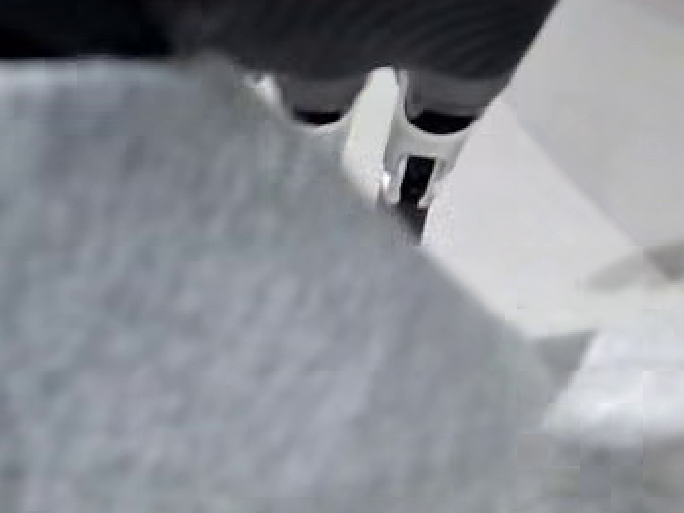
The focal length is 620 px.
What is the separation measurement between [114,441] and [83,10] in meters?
0.044

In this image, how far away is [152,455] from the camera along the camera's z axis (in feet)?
0.226

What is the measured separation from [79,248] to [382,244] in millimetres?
39

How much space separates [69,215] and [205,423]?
29 mm

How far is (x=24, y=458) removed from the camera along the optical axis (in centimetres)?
6.0

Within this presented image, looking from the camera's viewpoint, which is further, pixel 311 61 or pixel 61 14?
pixel 311 61

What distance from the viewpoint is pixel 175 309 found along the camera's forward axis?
0.071 metres

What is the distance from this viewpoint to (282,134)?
0.082 meters

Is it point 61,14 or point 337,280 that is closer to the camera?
point 61,14

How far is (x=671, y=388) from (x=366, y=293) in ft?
0.256

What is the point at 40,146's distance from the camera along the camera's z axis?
61mm

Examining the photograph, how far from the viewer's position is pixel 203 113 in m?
0.074

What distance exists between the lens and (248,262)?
0.254ft

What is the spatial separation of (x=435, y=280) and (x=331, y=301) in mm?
18

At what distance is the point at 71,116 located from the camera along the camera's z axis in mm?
63

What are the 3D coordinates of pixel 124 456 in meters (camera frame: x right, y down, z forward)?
(-0.025, 0.023, 0.067)

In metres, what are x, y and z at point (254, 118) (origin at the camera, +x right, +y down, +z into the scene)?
(-0.011, -0.017, 0.079)

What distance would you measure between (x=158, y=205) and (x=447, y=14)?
0.129ft

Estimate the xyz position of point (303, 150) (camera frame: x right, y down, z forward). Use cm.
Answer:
(-0.5, -1.3, 8.4)

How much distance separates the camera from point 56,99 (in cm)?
6.2
